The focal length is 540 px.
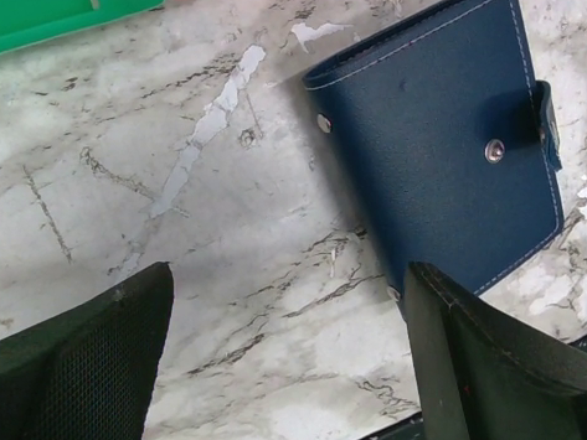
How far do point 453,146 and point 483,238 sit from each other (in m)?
0.04

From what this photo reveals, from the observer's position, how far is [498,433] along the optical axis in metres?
0.08

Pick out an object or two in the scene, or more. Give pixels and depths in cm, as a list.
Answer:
- holder [441,144]: 17.9 cm

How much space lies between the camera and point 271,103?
6.90 inches

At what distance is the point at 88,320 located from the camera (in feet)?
0.33

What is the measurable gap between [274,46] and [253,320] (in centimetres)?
9.8

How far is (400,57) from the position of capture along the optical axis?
16.4cm

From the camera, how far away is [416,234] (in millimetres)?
188

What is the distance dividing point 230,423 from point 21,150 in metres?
0.13

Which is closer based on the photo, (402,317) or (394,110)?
(394,110)

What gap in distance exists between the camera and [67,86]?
15.3 cm

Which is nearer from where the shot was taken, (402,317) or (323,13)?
(323,13)

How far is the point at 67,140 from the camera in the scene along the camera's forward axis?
0.516 feet

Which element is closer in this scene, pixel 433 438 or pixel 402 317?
pixel 433 438

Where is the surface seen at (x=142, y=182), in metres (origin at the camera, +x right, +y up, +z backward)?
(-0.047, 0.012, -0.169)

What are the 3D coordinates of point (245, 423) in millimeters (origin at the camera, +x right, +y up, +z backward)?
(-19, -80, -215)

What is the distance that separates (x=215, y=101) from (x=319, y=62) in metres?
0.04

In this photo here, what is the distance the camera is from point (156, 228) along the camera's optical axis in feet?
0.58
